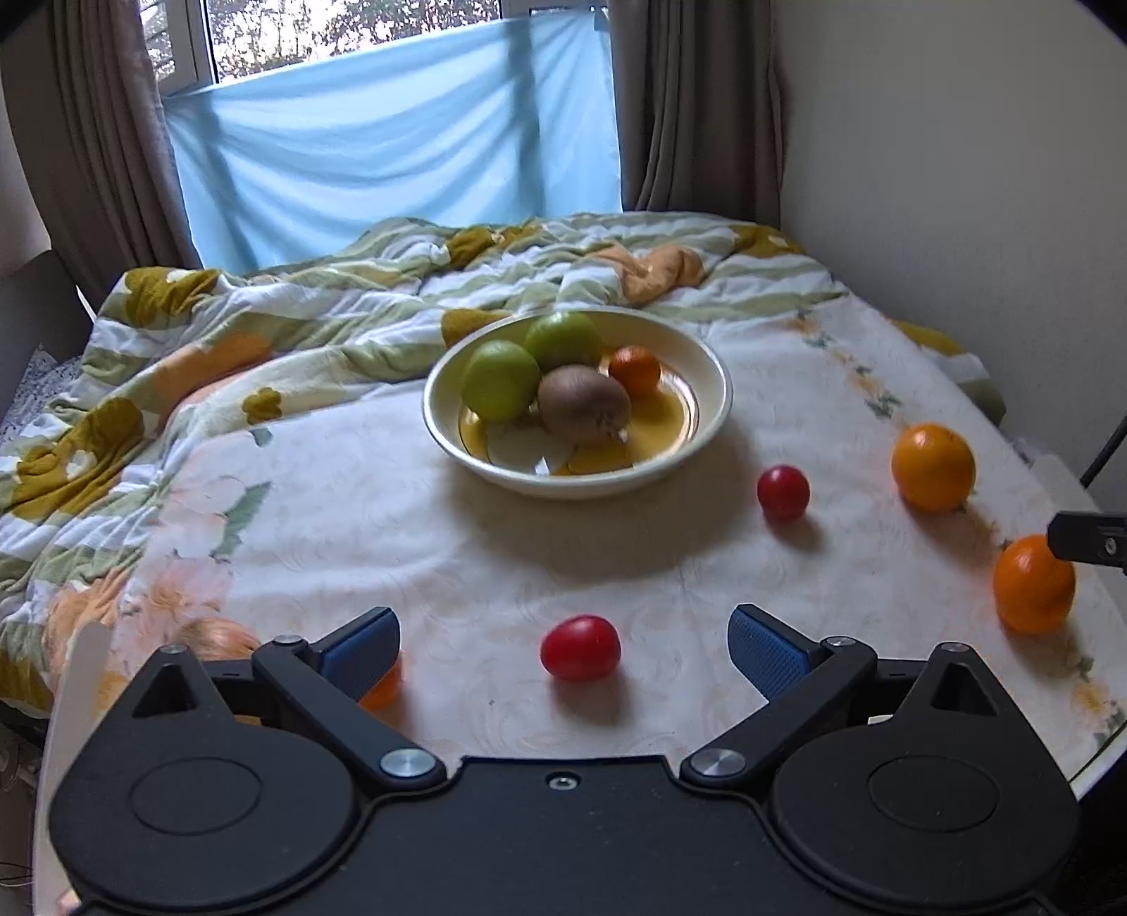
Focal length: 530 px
Operator: How wide is the red tomato seen at (577, 650), so I know how far to open the claw?
Robot: About 3.4cm across.
